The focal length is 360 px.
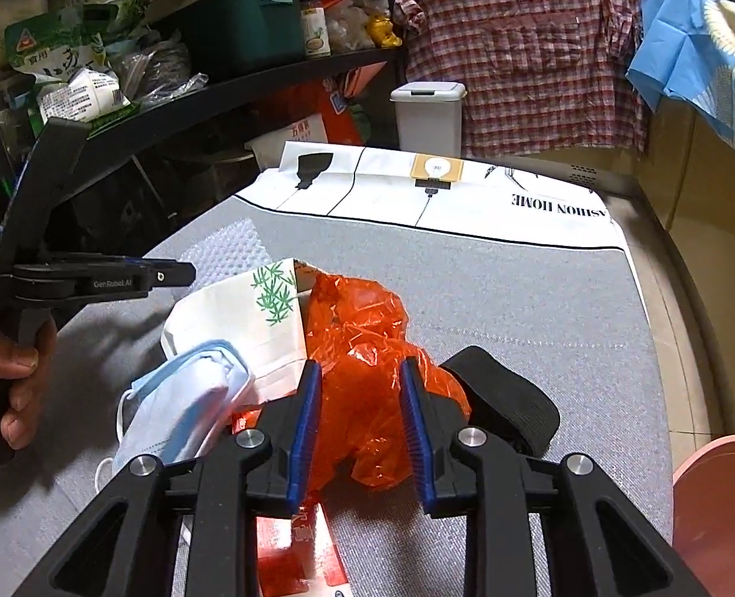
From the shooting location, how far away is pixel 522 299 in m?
0.25

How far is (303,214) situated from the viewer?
1.252 feet

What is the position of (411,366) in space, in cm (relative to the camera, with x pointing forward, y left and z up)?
(11.2, -1.4, -2.1)

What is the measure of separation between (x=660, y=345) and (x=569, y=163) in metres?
0.75

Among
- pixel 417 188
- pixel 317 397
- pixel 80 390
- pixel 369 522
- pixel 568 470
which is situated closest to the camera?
pixel 568 470

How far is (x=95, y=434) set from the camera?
7.08 inches

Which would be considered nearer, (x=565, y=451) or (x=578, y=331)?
(x=565, y=451)

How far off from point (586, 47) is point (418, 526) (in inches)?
47.49

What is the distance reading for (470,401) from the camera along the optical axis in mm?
163

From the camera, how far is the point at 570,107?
875mm

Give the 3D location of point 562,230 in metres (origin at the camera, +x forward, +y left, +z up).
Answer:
(0.305, -0.186, 0.063)

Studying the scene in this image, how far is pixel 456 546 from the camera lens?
131mm

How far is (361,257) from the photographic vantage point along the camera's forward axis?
0.31 meters

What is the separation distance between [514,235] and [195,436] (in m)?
0.30

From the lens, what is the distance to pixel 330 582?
0.10m

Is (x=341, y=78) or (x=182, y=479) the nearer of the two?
(x=182, y=479)

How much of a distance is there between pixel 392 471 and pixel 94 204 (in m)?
0.53

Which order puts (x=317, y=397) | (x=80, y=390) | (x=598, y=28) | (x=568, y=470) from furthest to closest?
(x=598, y=28) → (x=80, y=390) → (x=317, y=397) → (x=568, y=470)

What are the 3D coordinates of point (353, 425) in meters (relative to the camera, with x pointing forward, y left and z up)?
(0.119, 0.005, -0.044)

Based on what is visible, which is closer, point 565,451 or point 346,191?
point 565,451

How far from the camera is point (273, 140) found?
1.977ft

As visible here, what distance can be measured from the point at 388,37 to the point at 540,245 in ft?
3.25

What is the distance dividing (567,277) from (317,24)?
26.80 inches
